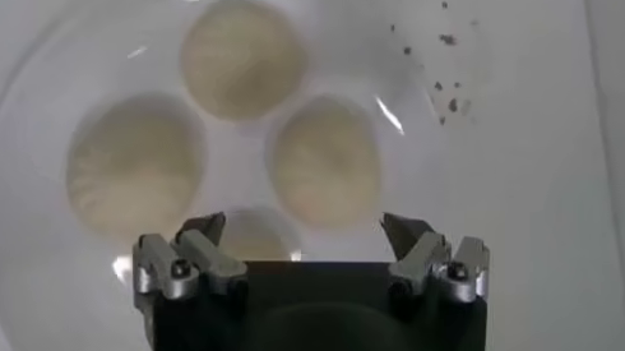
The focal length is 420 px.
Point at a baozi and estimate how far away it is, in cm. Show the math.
Pixel: (244, 59)
Opposite edges: (192, 94), (288, 22)
Apparent span = √((288 - 192)² + (94 - 22)²) = 120 px
Actual span ≈ 8.8 cm
Distance from the camera = focal length × actual span / apparent span = 420 × 8.8 / 120 = 30.8 cm
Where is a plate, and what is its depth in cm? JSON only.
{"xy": [26, 143], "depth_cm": 26.8}
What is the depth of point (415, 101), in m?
0.331
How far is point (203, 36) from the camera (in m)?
0.302
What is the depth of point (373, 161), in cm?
32.5
